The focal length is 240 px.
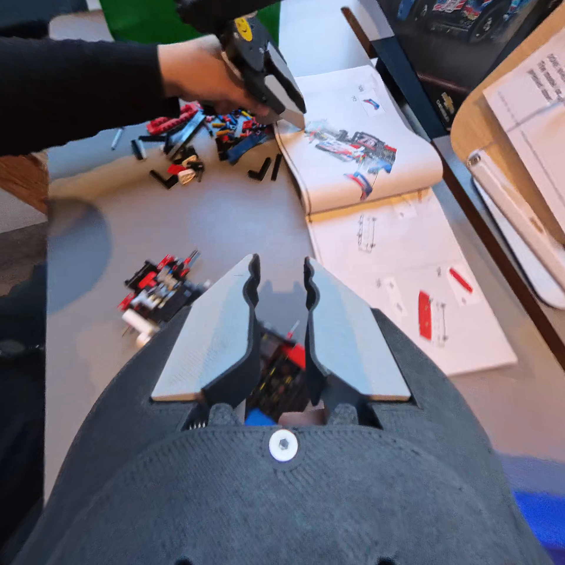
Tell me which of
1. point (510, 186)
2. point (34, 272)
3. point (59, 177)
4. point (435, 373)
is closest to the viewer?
point (435, 373)

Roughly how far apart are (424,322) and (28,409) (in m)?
0.506

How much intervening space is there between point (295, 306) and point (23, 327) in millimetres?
408

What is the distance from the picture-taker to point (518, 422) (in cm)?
25.7

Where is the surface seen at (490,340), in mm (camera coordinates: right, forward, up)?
(245, 279, -68)

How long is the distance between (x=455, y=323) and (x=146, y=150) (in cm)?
51.3

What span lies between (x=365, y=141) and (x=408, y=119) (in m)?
0.141

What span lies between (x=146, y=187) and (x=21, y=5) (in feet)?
4.021

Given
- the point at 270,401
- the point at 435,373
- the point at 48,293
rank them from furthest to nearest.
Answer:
the point at 48,293 > the point at 270,401 > the point at 435,373

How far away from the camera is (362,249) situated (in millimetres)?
319

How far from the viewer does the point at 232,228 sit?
1.106 feet

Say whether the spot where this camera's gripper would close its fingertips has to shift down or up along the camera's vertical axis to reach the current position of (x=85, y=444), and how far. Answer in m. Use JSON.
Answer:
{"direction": "down", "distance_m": 0.050}

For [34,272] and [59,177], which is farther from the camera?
[34,272]

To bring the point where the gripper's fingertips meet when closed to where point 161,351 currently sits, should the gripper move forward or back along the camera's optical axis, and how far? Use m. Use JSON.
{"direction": "back", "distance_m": 0.078}

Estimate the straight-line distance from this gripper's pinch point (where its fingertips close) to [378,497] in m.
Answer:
0.123

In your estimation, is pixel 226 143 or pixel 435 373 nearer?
pixel 435 373

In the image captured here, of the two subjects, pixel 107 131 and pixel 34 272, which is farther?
pixel 34 272

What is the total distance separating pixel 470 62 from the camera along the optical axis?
32.7 centimetres

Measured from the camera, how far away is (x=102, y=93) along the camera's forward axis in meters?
0.274

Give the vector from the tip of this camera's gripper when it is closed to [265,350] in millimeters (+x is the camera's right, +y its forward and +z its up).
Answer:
(-16, 74, -79)

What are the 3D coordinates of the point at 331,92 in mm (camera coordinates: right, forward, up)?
(85, 410, 328)

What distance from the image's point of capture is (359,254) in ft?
1.040

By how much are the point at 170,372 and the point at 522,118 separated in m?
0.386

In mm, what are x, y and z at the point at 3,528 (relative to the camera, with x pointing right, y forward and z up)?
(-331, 282, -292)

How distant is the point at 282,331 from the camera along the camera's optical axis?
0.292m

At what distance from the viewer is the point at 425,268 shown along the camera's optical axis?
0.310 metres

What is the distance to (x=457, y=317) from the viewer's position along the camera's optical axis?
0.951 feet
